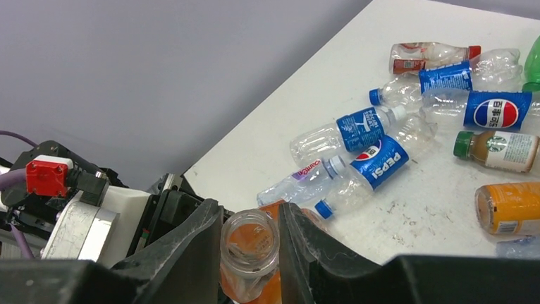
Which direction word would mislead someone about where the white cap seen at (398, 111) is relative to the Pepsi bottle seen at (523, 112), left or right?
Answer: right
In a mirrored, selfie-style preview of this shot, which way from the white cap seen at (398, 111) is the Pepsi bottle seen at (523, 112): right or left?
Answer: left
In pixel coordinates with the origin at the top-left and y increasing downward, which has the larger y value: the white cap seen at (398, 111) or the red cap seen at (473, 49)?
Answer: the white cap
